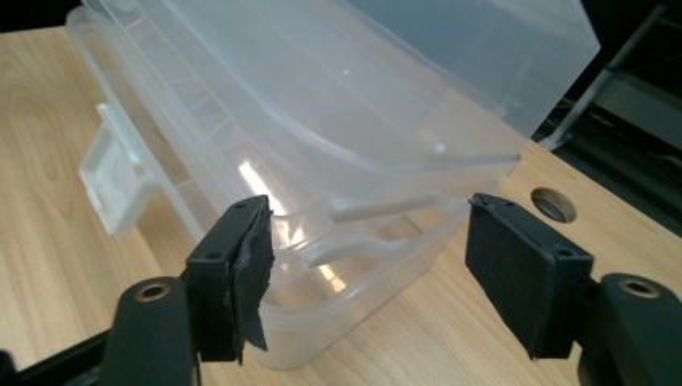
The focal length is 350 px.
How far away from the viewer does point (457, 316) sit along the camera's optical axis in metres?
0.269

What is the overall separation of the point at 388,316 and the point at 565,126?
1581 mm

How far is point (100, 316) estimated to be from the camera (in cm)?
23.0

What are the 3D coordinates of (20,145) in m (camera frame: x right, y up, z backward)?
(-0.292, 0.044, -0.317)

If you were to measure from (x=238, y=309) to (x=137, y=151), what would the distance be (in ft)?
0.531

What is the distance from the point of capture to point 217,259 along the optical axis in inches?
2.68

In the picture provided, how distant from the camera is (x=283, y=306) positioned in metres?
0.251

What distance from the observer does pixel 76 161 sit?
1.029 ft

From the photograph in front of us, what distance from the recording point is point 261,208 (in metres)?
0.092

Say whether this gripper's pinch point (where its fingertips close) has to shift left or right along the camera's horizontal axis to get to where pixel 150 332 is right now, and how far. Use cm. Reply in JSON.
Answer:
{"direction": "left", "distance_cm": 3.9}

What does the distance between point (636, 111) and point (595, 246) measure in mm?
1343

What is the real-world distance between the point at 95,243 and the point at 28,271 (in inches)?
1.65

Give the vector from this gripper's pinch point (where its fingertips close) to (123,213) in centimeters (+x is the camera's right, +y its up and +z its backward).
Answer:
(-14.0, -0.3, -9.7)

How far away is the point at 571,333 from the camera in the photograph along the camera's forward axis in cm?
7.1

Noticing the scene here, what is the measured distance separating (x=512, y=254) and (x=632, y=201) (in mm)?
1739

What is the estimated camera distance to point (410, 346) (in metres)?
0.248

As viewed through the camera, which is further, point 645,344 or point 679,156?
point 679,156

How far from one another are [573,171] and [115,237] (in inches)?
18.82

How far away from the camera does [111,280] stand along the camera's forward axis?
0.246 m

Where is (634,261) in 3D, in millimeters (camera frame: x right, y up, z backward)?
(284, -65, -333)

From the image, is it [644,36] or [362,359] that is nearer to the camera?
[362,359]

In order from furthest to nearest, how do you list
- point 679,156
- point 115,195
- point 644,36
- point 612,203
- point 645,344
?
1. point 679,156
2. point 644,36
3. point 612,203
4. point 115,195
5. point 645,344

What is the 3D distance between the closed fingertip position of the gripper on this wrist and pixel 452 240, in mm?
228

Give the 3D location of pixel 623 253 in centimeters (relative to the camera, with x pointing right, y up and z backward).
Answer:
(27.7, -5.8, -33.9)

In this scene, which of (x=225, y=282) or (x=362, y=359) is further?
(x=362, y=359)

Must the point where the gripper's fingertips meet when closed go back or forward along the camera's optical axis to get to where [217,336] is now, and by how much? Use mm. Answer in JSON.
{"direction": "back", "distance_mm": 41}

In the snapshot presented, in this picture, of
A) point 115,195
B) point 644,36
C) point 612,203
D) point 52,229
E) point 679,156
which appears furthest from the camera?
point 679,156
